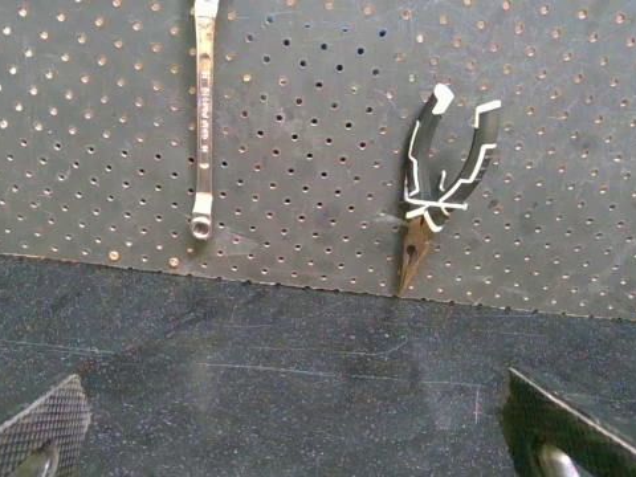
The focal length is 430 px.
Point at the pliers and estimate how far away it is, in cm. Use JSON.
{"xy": [433, 200], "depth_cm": 31.7}
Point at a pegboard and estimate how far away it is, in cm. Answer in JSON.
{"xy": [31, 114], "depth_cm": 32.2}
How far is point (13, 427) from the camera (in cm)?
7.7
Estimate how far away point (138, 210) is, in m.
0.355
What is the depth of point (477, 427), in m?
0.271
